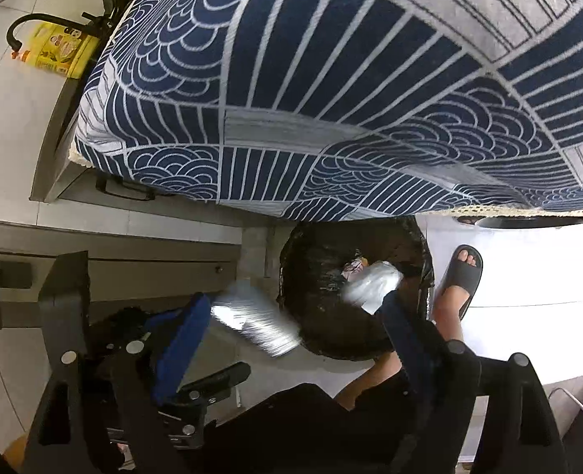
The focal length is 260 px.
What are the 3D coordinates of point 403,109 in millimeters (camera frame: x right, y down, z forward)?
(46, -52, 88)

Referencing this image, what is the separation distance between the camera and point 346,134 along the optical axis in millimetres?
130

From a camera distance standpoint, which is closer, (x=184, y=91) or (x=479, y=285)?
(x=184, y=91)

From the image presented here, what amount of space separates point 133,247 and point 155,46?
766mm

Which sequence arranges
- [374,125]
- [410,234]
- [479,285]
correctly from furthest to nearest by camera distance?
[479,285], [410,234], [374,125]

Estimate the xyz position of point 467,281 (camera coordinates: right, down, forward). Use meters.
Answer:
(0.573, 0.149, 0.683)

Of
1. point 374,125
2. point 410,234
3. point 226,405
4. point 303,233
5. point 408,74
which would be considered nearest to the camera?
point 408,74

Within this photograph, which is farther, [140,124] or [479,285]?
[479,285]

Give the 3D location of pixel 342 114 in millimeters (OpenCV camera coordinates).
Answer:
(23, -54, 103)

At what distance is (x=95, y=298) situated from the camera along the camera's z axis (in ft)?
1.90

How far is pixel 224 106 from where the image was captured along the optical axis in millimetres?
101

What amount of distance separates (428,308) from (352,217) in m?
0.17

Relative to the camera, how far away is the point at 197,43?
6.5 centimetres

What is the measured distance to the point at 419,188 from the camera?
233 mm

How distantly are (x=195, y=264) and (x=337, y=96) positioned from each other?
93.5 centimetres

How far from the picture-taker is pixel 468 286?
2.234 ft

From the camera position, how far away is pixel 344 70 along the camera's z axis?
7.1cm

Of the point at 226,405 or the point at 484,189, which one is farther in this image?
the point at 226,405

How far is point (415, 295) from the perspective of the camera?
0.33 m

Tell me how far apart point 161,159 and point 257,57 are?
0.428ft

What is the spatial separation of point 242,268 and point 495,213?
1.01m

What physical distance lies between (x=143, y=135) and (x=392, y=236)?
36.1cm

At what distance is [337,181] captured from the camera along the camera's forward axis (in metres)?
0.23
